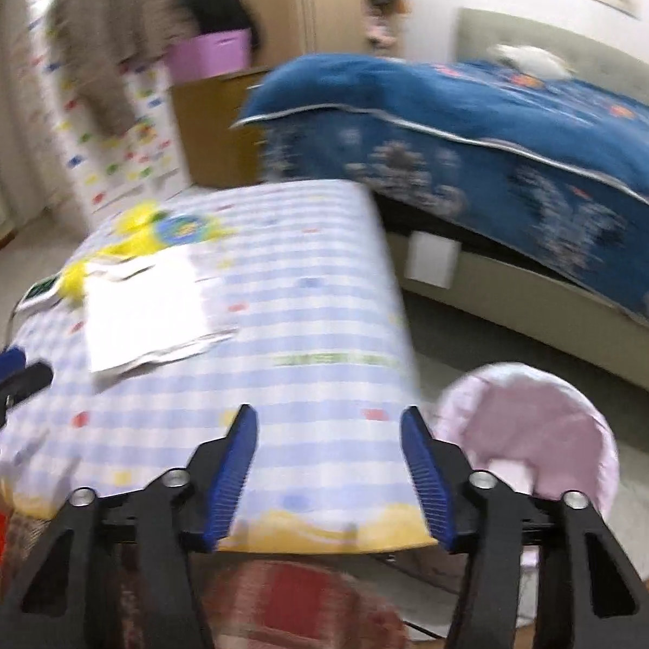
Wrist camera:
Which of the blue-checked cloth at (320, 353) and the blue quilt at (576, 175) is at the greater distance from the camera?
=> It's the blue quilt.
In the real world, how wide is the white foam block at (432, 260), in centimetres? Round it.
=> About 9 centimetres.
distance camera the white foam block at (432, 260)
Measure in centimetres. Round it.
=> Looks like 61 centimetres.
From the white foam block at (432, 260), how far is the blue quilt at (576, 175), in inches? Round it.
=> They're about 13 inches apart.
